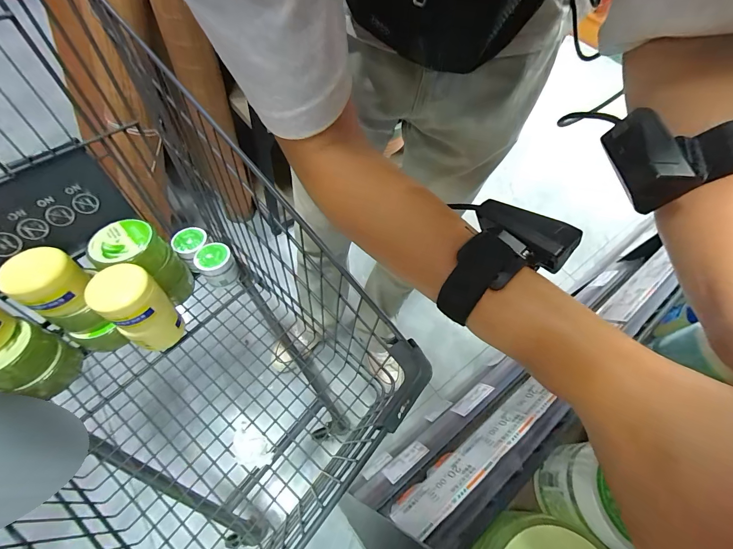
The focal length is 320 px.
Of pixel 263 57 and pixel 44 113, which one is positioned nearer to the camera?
pixel 263 57

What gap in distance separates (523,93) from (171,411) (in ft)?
2.284

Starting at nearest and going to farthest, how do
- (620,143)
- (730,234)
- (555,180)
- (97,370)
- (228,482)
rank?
(730,234) < (620,143) < (228,482) < (97,370) < (555,180)

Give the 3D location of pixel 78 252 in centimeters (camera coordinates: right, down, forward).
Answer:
(-46.0, -3.6, 51.5)

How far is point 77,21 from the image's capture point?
446 mm

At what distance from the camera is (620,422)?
0.167 metres

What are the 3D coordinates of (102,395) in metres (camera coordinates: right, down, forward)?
(-0.429, 0.197, 0.524)

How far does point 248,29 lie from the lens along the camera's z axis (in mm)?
181

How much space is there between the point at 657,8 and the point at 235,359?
0.640 m

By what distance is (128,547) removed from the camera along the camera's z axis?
411mm

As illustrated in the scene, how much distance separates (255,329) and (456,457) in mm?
424

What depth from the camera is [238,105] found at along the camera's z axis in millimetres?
880

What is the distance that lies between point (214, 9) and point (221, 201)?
0.598m

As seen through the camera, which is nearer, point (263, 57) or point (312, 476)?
point (263, 57)

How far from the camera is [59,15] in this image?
433mm

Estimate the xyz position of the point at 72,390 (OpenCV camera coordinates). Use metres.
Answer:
(-0.479, 0.189, 0.525)

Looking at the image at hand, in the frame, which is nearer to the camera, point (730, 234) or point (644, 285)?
point (730, 234)

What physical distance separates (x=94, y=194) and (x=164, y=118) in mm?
185

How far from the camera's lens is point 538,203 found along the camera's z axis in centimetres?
158.7

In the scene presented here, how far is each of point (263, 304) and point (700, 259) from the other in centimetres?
60.3

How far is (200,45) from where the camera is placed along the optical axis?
2.459 ft

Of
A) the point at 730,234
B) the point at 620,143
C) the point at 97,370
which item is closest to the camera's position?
the point at 730,234

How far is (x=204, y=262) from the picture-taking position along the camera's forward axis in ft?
1.988
